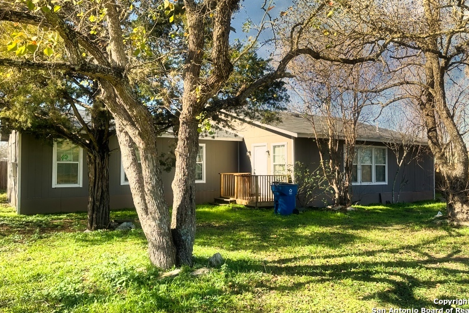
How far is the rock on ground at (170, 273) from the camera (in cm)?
492.2
